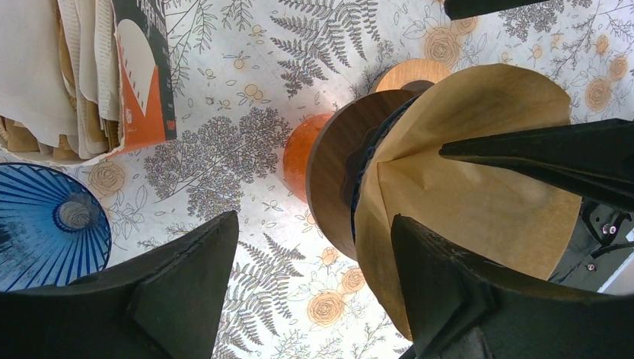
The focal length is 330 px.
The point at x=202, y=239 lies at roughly 0.11 m from the camera.
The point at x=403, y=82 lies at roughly 0.30 m from the camera.
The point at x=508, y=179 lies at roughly 0.15 m from the camera.
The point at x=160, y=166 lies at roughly 0.28 m from the camera.
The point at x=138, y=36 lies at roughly 0.19 m from the camera.
